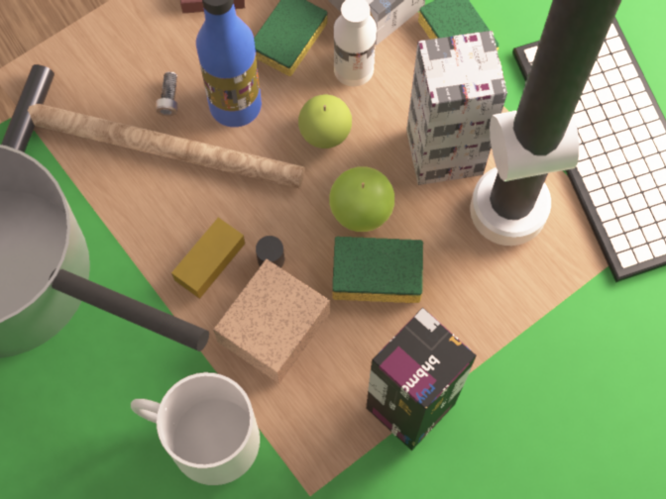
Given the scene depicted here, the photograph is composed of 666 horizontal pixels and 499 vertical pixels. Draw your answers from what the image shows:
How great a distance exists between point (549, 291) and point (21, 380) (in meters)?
0.569

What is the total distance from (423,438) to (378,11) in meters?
0.473

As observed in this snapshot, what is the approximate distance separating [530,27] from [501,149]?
321 mm

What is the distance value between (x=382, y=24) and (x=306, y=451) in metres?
0.490

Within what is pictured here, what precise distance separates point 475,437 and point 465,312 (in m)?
0.135

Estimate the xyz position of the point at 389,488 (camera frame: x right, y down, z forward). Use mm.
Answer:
(58, 244, 1190)

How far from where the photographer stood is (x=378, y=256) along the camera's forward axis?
1241mm

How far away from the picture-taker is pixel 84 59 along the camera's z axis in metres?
1.361

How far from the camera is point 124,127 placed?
130.4 cm

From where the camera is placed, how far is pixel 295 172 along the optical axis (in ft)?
4.210

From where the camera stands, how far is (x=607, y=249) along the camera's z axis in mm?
1265

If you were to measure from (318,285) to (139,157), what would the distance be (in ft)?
0.829

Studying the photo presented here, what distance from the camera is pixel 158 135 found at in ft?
4.267

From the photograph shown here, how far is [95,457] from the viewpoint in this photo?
1.201m

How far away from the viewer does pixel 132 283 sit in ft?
4.155

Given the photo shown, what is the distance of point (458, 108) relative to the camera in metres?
1.140

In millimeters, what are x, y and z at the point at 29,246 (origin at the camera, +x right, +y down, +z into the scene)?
(-330, -4, 1277)

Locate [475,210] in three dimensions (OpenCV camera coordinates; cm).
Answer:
(15.4, -4.2, 126.2)
